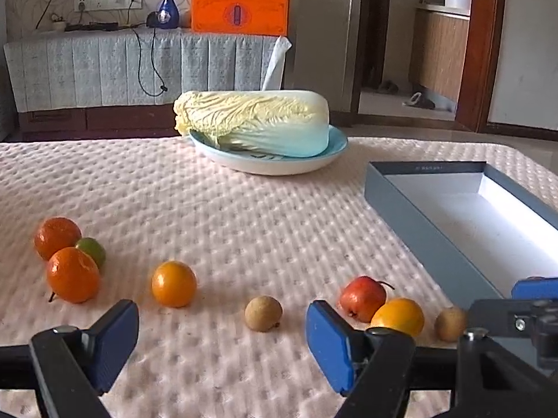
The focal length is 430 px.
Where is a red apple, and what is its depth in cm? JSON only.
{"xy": [363, 295], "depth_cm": 27.7}
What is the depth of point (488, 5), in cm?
215.7
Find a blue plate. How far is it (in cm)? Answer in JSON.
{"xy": [330, 152], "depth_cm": 53.1}
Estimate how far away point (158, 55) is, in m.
1.738
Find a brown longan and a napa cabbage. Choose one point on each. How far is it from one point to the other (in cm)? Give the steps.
Brown longan: at (261, 312), depth: about 27.4 cm
Napa cabbage: at (253, 119), depth: about 52.1 cm
Difference in the image plane: about 17.6 cm
Depth difference = 52.1 - 27.4 = 24.7 cm
Distance = sqrt(difference in the image plane^2 + depth difference^2) = sqrt(17.6^2 + 24.7^2) = 30.3 cm
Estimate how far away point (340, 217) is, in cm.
42.6
